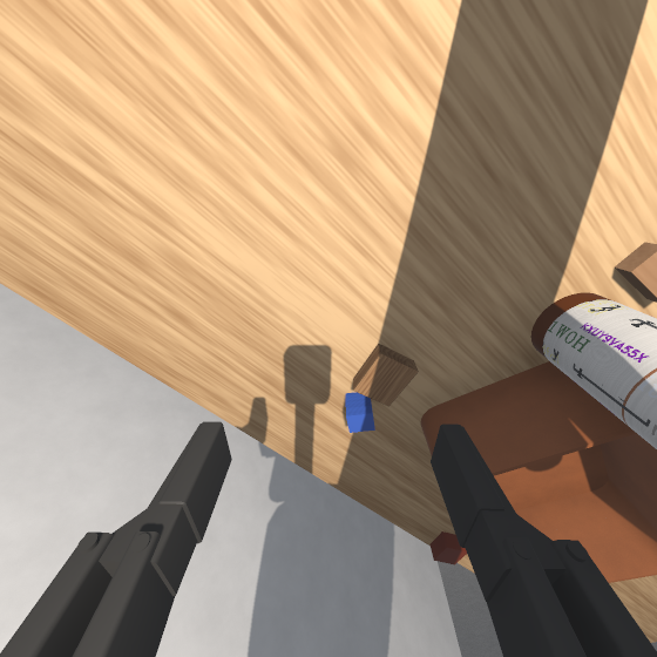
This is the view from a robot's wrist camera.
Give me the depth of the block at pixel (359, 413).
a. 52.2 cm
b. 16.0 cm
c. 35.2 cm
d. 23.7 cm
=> d.
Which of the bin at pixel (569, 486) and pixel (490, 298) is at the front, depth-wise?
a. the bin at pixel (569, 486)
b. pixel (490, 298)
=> b.
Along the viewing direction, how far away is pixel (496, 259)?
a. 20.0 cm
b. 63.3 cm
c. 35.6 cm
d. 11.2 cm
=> a.
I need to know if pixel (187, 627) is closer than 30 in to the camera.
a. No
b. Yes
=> b.
